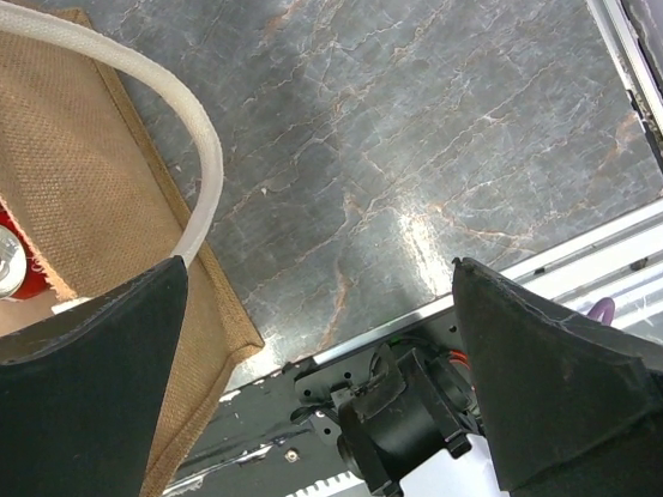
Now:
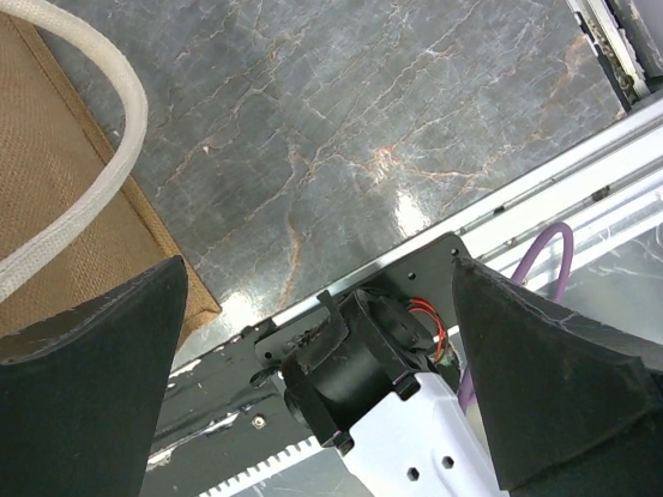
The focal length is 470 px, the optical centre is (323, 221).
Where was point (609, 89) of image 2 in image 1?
[655, 166]
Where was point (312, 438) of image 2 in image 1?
[343, 477]
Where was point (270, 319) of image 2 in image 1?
[311, 357]
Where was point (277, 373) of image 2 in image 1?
[318, 413]
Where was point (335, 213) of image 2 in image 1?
[383, 262]
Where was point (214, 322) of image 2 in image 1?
[256, 356]
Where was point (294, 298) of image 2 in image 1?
[336, 340]
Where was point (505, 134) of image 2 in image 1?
[552, 201]
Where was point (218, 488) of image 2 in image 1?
out of view
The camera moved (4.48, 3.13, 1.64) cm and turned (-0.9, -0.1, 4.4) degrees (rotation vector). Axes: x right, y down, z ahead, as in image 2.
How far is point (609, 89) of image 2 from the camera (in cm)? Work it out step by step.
In image 1: (655, 166)
Lens distortion: small
Corrected for the turn = (655, 166) rotated by (0.9, 0.1, -4.4) degrees = (652, 133)
Shift in y = 133 - 89 = 44 px
Pixels from centre = 133 - 221 = -88 px
Depth = (focal length * move down - pixels from centre * move ahead) / shift = (470 * 3.13 - (-88) * 1.64) / 44 = (1471.1 - (-144.32)) / 44 = 1615.42 / 44 = 36.7 cm
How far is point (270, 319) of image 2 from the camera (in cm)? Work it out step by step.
In image 1: (311, 357)
Lens distortion: small
Corrected for the turn = (311, 357) rotated by (0.9, 0.1, -4.4) degrees = (322, 350)
Shift in x = 322 - 270 = 52 px
Pixels from centre = 322 - 323 = -1 px
Depth = (focal length * move right - pixels from centre * move ahead) / shift = (470 * 4.48 - (-1) * 1.64) / 52 = (2105.6 - (-1.64)) / 52 = 2107.24 / 52 = 40.5 cm
